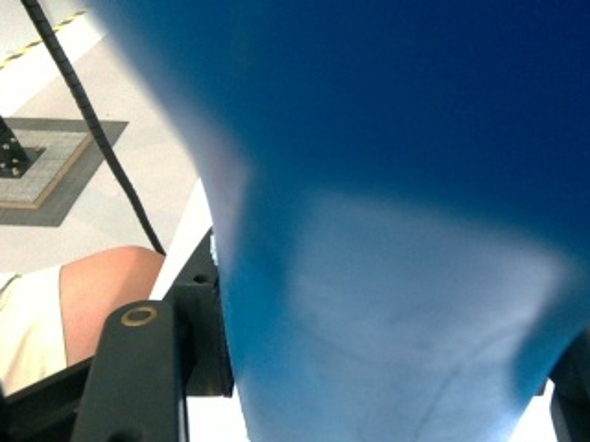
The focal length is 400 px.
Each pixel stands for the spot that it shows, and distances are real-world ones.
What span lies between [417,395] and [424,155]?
44mm

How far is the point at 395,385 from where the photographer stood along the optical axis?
2.65 inches

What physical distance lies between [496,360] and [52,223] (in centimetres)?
153.2

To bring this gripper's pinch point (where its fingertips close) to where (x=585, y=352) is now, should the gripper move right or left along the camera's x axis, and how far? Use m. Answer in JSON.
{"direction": "right", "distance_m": 0.035}

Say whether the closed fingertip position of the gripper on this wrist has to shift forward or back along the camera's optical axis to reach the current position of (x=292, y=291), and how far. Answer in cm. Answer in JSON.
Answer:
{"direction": "back", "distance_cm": 5.0}

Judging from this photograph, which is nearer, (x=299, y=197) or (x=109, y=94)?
(x=299, y=197)

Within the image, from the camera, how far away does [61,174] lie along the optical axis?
60.54 inches

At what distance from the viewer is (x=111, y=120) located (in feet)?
5.902

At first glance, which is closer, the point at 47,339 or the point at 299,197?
the point at 299,197

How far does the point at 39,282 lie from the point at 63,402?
376 millimetres

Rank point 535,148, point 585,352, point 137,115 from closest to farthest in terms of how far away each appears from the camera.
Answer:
point 535,148 → point 585,352 → point 137,115

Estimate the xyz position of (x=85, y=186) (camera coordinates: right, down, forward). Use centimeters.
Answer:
(-75.5, -12.4, 147.7)

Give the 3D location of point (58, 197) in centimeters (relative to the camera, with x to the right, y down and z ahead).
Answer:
(-83.4, -8.2, 144.2)

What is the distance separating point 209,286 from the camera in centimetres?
7.7

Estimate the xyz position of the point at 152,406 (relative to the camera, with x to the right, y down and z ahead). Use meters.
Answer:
(-0.019, 0.025, 0.054)

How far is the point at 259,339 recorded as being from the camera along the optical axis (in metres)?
0.071

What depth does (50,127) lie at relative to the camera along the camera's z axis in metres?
1.775

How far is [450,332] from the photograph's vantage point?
60mm

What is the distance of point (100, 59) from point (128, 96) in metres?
0.520

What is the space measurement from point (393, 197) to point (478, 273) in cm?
1.6

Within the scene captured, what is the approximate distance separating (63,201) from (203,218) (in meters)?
1.309

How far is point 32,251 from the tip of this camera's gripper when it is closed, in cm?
142.4

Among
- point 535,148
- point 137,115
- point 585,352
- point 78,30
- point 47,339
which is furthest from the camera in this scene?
point 78,30

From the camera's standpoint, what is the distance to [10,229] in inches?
52.71

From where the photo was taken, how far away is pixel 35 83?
2082 mm

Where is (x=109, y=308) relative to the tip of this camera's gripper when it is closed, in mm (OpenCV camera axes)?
(-185, 75, 266)
